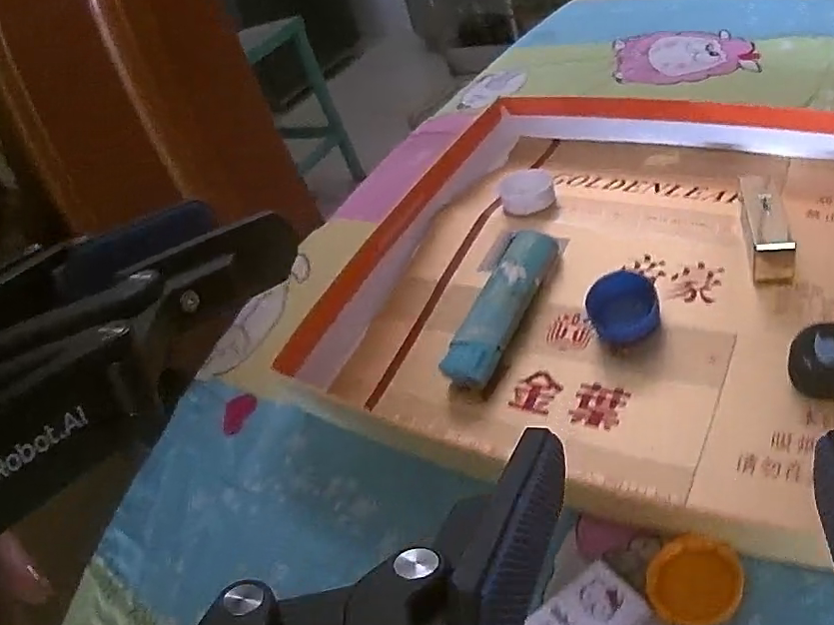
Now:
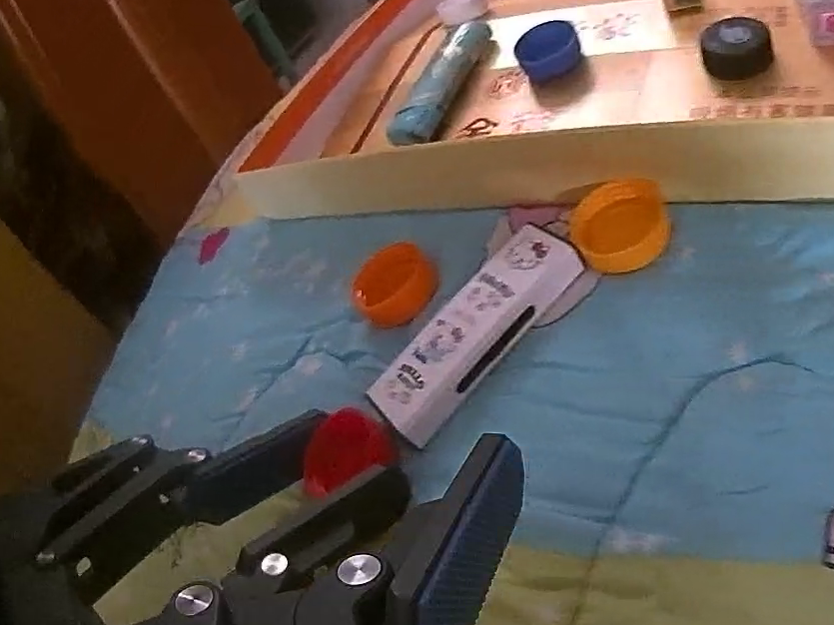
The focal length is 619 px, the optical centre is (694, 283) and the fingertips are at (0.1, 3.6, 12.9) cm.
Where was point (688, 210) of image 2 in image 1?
[761, 567]
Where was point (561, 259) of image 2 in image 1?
[635, 612]
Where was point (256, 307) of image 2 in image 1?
[295, 524]
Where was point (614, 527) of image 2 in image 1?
out of view
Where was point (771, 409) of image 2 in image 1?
out of view
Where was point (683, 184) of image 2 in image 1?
[761, 550]
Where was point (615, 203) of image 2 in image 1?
[690, 551]
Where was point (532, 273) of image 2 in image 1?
out of view
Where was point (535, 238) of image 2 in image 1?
[609, 583]
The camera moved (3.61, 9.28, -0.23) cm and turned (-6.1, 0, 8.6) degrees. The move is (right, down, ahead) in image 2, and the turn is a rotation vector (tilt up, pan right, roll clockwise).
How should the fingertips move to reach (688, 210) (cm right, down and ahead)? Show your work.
Same point in image 1: (761, 567)
Lens distortion: too large to triangulate
Depth by eye ≈ 19.7 cm
Right of the camera = (x - centre x) × depth / focal length = (688 - 694) × 19.7 / 619 = -0.2 cm
Down from the camera = (y - centre y) × depth / focal length = (210 - 283) × 19.7 / 619 = -2.3 cm
Offset = (right, down, depth) - fingertips = (-0.2, -2.3, 19.7) - (0.1, 3.6, 12.9) = (-0.3, -5.9, 6.8) cm
Between the fingers? no
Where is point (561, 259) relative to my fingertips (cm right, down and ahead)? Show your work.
Same point in image 1: (635, 612)
Lens distortion: too large to triangulate
Depth by eye ≈ 18.3 cm
Right of the camera = (x - centre x) × depth / focal length = (561 - 694) × 18.3 / 619 = -3.9 cm
Down from the camera = (y - centre y) × depth / focal length = (259 - 283) × 18.3 / 619 = -0.7 cm
Offset = (right, down, depth) - fingertips = (-3.9, -0.7, 18.3) - (0.1, 3.6, 12.9) = (-4.0, -4.3, 5.4) cm
Between the fingers? no
